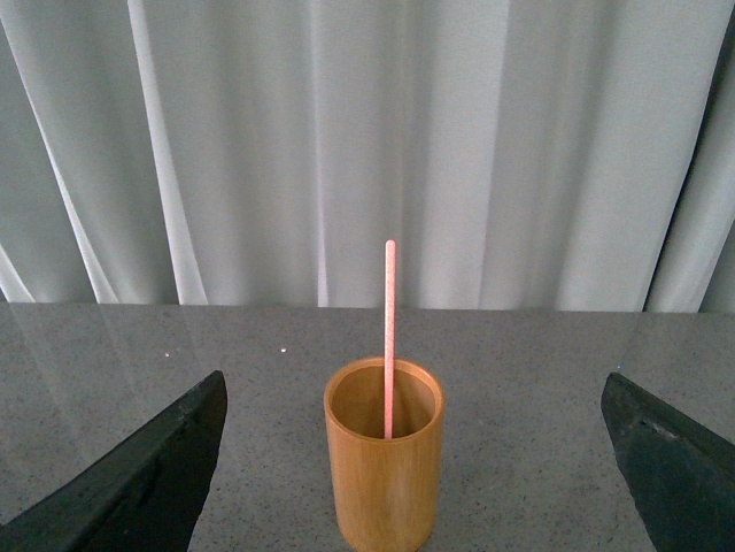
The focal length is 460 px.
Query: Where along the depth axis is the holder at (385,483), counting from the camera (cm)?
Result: I'd estimate 30.0cm.
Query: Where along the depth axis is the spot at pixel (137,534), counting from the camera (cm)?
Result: I'd estimate 6.9cm.
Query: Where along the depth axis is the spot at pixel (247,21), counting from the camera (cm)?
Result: I'd estimate 49.6cm.
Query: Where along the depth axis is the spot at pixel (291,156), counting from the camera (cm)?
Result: I'd estimate 58.2cm.
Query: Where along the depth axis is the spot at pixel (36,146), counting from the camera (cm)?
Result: I'd estimate 57.4cm.
